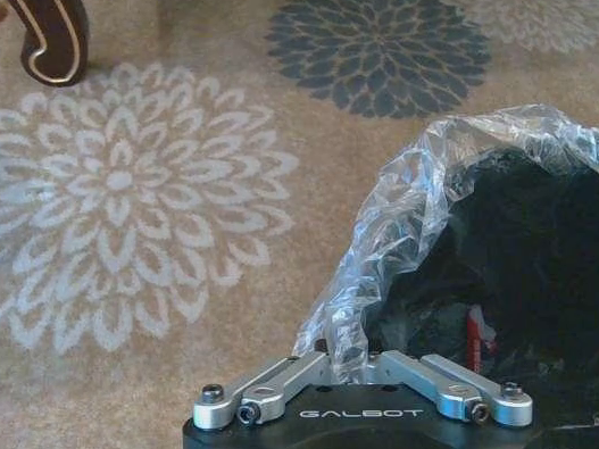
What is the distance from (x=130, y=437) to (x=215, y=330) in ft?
0.42

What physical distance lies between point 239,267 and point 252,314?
6.0cm

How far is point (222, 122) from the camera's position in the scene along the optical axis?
2.133ft

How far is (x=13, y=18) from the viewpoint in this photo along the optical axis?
75.8 cm

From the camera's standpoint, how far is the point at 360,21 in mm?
793

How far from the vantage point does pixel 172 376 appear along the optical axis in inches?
17.97

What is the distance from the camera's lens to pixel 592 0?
858 mm

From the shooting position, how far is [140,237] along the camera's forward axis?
1.788 ft

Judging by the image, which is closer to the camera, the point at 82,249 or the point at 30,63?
the point at 82,249

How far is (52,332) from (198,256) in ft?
0.56

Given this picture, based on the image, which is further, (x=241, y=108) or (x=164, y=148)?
(x=241, y=108)

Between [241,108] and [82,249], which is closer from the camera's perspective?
[82,249]

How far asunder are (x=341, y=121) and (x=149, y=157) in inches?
10.74

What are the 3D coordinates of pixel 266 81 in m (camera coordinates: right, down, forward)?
(-0.050, -0.219, 0.699)

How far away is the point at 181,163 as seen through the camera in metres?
0.61

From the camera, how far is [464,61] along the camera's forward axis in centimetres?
74.4

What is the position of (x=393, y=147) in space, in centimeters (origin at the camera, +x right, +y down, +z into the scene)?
(13.5, -11.0, 63.7)

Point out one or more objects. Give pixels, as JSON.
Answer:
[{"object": "clear liner bag", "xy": [413, 198]}]
